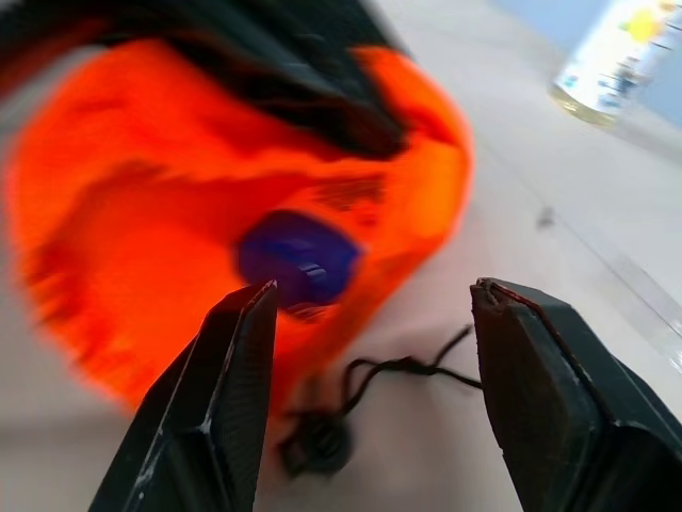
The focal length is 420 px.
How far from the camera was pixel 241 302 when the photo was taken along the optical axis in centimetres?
8.5

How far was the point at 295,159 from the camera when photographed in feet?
0.334

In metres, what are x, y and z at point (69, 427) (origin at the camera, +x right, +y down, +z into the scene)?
(-0.061, 0.040, 0.096)

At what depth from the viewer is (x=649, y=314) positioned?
212 millimetres

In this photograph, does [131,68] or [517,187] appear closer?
[131,68]

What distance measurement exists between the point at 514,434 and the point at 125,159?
0.309 feet

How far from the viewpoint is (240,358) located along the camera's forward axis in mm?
70

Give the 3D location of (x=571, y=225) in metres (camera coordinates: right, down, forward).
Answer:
(0.143, -0.018, 0.250)

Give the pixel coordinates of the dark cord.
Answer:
[403, 365]

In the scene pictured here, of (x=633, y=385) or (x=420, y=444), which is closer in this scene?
(x=633, y=385)

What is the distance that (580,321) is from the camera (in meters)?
0.071

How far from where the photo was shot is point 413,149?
0.107 metres

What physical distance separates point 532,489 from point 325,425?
0.210 feet

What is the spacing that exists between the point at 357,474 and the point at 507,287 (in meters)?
0.066

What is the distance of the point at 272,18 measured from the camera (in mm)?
85

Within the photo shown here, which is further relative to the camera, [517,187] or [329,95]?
[517,187]

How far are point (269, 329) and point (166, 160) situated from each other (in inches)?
1.73

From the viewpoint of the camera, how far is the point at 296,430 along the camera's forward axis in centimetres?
11.7
